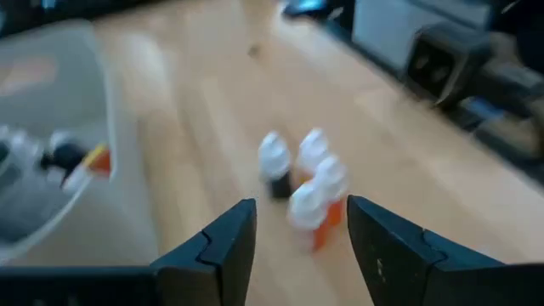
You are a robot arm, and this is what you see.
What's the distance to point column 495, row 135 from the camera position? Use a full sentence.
From where the picture was taken, point column 495, row 135 is about 19.1 centimetres away.

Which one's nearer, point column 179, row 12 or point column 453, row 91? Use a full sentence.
From the camera's viewpoint, the closer of point column 179, row 12 and point column 453, row 91 is point column 453, row 91.

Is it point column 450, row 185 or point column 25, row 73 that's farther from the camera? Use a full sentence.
Of the two, point column 450, row 185 and point column 25, row 73, the farther is point column 25, row 73.

